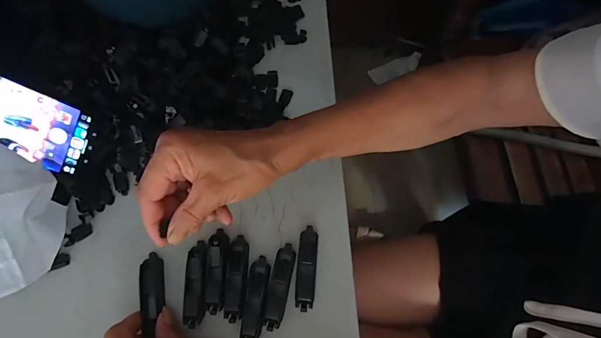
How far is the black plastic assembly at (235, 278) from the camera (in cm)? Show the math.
Edge pixels: (240, 235), (232, 323)
True size ≈ 8.1 cm
Size in the image = √((240 - 232)² + (323 - 235)²) = 88 px
Focal length ≈ 360 px
Depth = focal length × true size / size in the image = 360 × 8.1 / 88 = 33.1 cm
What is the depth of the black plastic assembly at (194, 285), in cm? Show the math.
Edge pixels: (198, 241), (193, 329)
True size ≈ 8.1 cm
Size in the image = √((198 - 193)² + (329 - 241)²) = 88 px
Depth = focal length × true size / size in the image = 360 × 8.1 / 88 = 33.1 cm
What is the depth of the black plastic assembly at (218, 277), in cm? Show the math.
Edge pixels: (220, 229), (211, 315)
True size ≈ 7.8 cm
Size in the image = √((220 - 211)² + (315 - 229)²) = 86 px
Depth = focal length × true size / size in the image = 360 × 7.8 / 86 = 32.7 cm
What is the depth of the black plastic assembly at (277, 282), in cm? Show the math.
Edge pixels: (287, 243), (270, 331)
True size ≈ 8.2 cm
Size in the image = √((287 - 270)² + (331 - 243)²) = 90 px
Depth = focal length × true size / size in the image = 360 × 8.2 / 90 = 32.8 cm
